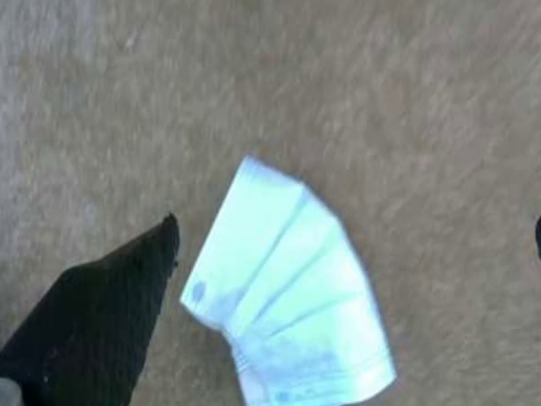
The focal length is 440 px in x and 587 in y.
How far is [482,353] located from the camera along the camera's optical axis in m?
0.241

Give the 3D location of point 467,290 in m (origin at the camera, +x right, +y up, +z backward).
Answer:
(0.118, -0.039, -0.249)

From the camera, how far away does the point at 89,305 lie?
0.087m

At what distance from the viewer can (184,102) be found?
31.2 cm

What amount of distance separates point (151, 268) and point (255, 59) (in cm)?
21.2

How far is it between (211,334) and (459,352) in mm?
153

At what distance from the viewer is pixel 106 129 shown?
1.061 feet

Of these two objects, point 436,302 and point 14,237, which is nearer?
point 436,302

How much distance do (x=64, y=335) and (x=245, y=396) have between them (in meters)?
0.205

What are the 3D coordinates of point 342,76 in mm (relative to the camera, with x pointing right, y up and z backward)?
(48, 62, -288)

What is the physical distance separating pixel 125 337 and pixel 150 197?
0.217 metres

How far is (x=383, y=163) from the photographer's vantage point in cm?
27.3

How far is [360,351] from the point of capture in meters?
0.240

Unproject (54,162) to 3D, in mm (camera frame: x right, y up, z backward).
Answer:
(-150, 21, -328)

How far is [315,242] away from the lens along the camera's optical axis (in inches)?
9.79

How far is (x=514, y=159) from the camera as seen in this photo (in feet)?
0.833

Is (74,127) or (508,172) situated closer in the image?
(508,172)

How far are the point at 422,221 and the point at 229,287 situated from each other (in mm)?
121

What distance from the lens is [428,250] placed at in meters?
0.258

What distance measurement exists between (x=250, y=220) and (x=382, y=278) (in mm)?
84
